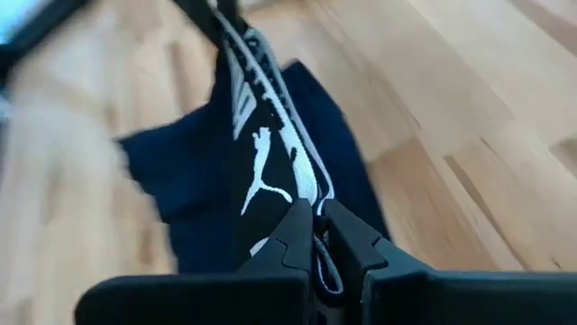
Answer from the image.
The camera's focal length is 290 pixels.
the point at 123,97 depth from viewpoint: 33.8 centimeters
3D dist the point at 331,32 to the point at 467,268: 19.5 centimeters
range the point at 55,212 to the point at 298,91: 30.6 centimeters
